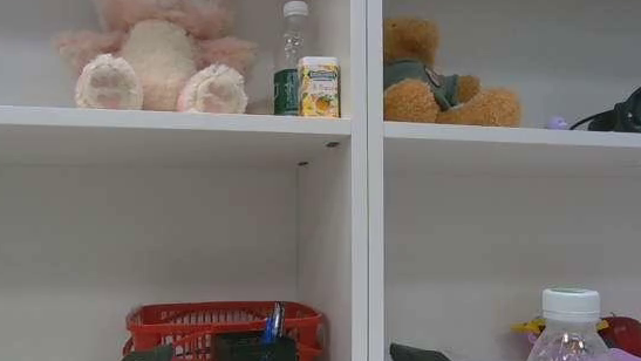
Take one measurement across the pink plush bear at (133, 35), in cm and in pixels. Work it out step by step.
Physical span ≈ 21.3 cm
Edge pixels: (66, 33), (237, 39)
Apparent span = √((237 − 66)² + (39 − 33)²) = 171 px
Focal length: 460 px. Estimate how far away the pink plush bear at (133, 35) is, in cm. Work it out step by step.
Distance from the camera = focal length × physical span / apparent span = 460 × 21.3 / 171 = 57.3 cm
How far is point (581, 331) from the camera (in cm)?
29.6
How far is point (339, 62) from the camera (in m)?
0.538
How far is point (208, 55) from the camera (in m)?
0.601
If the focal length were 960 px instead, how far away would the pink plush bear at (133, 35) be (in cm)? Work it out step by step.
Distance from the camera = focal length × physical span / apparent span = 960 × 21.3 / 171 = 119.6 cm
